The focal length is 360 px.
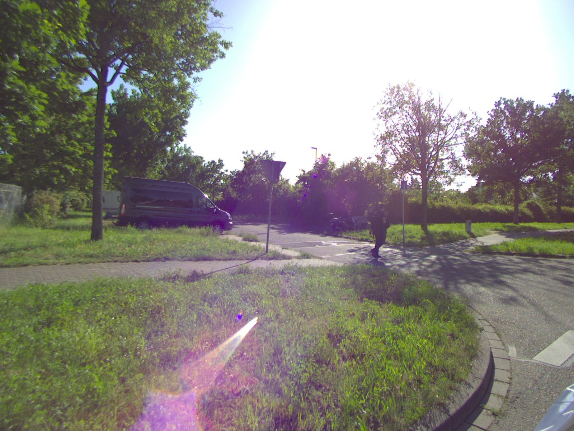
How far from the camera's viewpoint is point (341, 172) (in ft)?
106

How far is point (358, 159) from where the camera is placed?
3233 centimetres

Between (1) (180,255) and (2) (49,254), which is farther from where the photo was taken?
(1) (180,255)

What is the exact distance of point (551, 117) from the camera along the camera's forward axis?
28.1 meters

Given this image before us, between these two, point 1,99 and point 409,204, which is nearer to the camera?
point 1,99

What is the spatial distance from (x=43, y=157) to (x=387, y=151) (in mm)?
19153

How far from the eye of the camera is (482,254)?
12608 mm

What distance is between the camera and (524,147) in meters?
27.5

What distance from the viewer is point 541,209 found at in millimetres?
45774

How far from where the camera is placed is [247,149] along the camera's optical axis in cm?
3816

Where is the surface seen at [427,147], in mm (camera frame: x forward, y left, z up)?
(21296, -8450, 3937)

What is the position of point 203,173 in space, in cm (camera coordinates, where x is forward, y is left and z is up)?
(5206, 1211, 590)

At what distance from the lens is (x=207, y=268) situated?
7.67 metres

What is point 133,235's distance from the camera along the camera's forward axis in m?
11.5

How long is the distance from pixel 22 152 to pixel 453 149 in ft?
80.2

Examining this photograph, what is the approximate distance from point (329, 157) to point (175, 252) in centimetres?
2895

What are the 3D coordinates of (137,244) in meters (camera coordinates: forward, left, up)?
(9.55, 3.97, -0.75)

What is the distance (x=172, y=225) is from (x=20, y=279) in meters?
11.5

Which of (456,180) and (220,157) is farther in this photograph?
(220,157)

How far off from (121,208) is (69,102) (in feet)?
45.9

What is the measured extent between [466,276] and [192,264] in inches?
252

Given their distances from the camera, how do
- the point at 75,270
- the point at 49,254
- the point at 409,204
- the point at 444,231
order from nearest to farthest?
the point at 75,270, the point at 49,254, the point at 444,231, the point at 409,204

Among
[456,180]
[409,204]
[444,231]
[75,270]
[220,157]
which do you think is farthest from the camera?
[220,157]
